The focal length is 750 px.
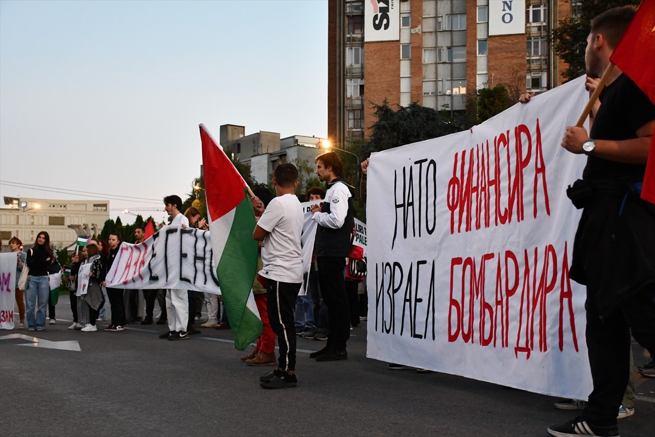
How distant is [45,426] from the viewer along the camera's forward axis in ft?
16.2

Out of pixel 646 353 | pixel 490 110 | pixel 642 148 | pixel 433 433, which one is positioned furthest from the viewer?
pixel 490 110

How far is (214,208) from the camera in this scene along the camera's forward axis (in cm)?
696

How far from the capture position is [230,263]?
6859mm

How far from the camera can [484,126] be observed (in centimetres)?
590

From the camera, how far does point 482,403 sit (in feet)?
17.5

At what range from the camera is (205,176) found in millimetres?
6887

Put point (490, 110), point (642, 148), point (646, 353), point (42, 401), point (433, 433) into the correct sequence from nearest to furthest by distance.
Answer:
1. point (642, 148)
2. point (433, 433)
3. point (42, 401)
4. point (646, 353)
5. point (490, 110)

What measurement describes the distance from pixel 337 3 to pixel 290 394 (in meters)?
66.4

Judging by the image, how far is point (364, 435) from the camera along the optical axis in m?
4.48

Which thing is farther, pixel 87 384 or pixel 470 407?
pixel 87 384

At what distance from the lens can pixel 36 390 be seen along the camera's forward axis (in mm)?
6242

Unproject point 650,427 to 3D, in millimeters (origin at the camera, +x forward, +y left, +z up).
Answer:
(4512, -1942, -1259)

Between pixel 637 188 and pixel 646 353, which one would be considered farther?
pixel 646 353

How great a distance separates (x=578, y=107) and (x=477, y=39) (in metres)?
61.4

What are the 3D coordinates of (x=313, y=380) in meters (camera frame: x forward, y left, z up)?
(6.47, 0.12, -1.40)

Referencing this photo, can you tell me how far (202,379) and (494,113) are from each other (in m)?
41.2

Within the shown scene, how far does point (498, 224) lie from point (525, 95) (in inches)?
37.6

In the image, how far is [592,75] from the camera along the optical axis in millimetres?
4039

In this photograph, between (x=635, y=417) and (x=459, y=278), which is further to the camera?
(x=459, y=278)

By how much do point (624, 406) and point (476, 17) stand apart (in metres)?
62.1

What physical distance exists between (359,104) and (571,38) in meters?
41.7

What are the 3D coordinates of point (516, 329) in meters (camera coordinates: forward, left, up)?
(5.21, -1.31, -0.77)
